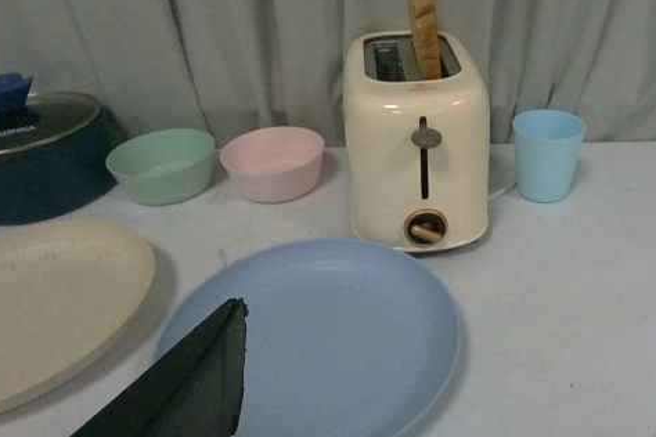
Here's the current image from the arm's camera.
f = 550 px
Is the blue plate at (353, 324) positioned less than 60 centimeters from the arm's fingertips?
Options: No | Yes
Yes
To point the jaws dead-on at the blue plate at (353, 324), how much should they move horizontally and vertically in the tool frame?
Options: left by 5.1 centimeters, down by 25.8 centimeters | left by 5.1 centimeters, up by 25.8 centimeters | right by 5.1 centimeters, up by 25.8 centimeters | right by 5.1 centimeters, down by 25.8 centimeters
left by 5.1 centimeters, down by 25.8 centimeters
